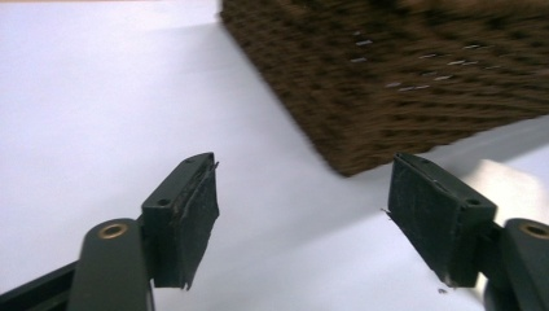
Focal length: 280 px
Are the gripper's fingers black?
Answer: Yes, they're black.
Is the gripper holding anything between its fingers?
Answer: No, there is nothing between the gripper's fingers.
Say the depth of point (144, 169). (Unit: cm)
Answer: Somewhere near 18.1cm.
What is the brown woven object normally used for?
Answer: It looks like a basket, which is normally used for storing or carrying things.
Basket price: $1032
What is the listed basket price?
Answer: The listed basket price is $1032.
